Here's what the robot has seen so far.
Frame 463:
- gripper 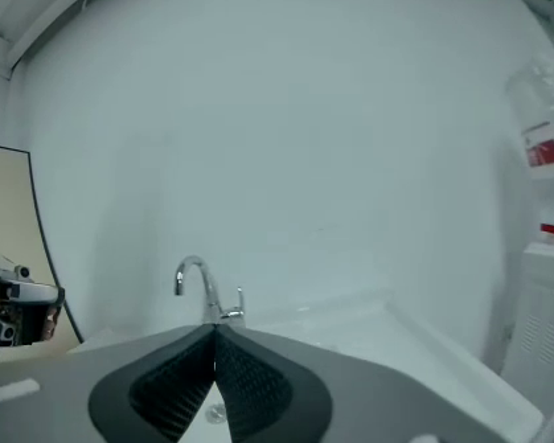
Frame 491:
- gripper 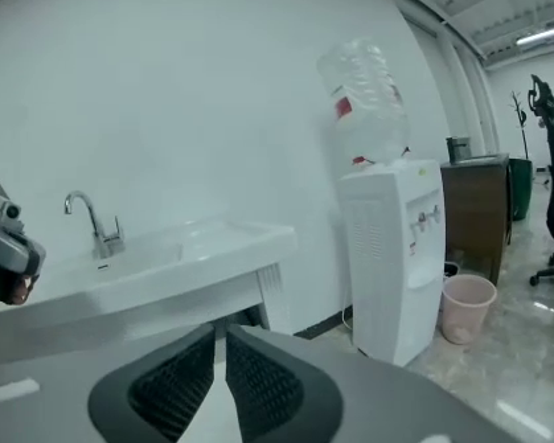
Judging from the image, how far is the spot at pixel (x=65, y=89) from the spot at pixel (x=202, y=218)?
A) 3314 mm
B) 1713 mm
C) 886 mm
C
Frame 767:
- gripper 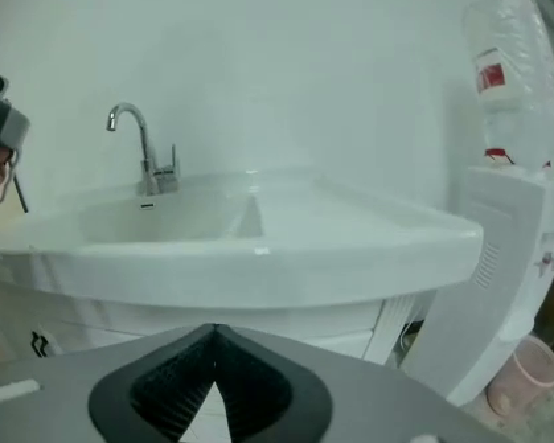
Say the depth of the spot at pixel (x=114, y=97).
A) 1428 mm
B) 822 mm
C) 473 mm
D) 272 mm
C
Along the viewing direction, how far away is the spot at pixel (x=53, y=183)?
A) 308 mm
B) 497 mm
B
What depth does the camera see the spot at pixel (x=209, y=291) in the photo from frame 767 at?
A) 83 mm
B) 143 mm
B
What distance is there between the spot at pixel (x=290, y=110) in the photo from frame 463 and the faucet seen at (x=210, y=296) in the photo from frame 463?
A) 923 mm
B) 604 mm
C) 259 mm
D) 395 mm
B
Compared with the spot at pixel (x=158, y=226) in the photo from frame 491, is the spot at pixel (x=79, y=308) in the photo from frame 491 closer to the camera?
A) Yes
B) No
A
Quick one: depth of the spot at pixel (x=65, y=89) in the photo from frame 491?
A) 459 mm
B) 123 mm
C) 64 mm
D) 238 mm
A
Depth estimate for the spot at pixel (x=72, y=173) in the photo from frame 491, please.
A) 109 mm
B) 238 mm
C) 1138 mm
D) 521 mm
D
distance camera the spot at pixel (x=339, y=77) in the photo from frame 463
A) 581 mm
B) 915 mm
A
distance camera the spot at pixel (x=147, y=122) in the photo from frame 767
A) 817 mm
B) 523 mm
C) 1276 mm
B
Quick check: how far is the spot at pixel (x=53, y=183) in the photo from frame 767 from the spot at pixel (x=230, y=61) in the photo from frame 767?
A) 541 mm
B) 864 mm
B
